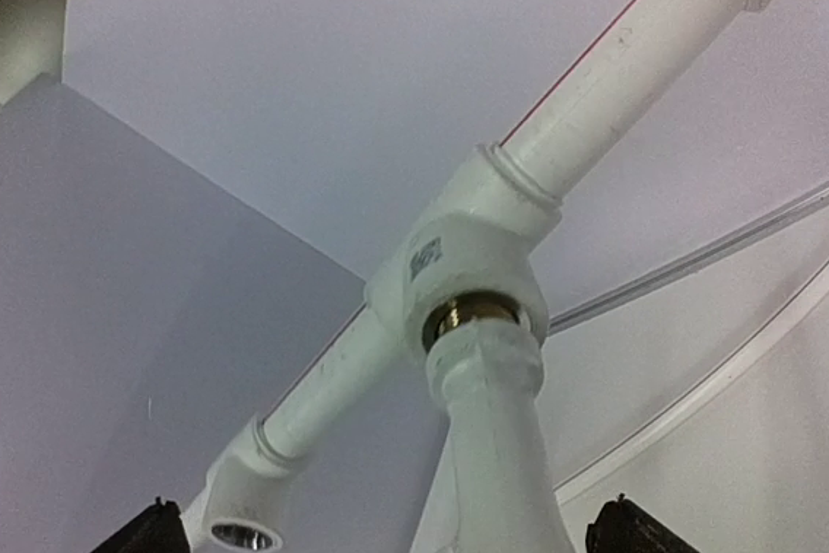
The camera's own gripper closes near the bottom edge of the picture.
sideways + vertical offset from gripper axis to the white faucet at (504,474)
Measure in cm. right 1.8 and up 2.3
What would it take, sideways and vertically, for the arm to point at the empty socket at (243,533)? Measure in cm. left 6.8 and down 10.5
For the fingers to point straight at the white tee at (457,256), how much horizontal and vertical travel is needed? Measure in cm. right 1.5 and up 4.0
